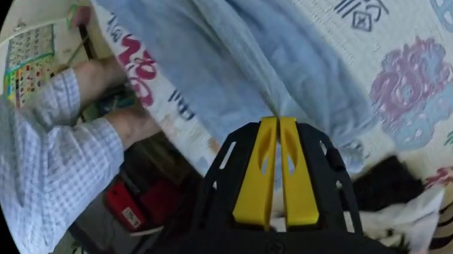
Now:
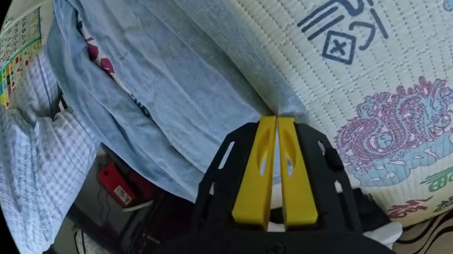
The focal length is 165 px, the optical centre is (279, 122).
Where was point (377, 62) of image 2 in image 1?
[387, 29]
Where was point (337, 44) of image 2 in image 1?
[360, 19]
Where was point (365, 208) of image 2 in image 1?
[402, 178]
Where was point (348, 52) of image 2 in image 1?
[368, 24]
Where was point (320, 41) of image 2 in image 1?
[349, 18]
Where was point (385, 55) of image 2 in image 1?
[391, 24]
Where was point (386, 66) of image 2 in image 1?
[393, 31]
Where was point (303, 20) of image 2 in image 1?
[337, 5]
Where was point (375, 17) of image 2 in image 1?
[379, 1]
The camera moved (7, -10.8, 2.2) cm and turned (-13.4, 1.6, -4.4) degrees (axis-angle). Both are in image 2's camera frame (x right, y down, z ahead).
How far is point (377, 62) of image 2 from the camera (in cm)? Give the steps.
Same point in image 1: (387, 29)
Lens distortion: too large to triangulate
Depth ~ 13.5 cm
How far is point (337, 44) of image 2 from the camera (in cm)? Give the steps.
Same point in image 1: (360, 19)
Lens distortion: too large to triangulate
Depth ~ 13.5 cm
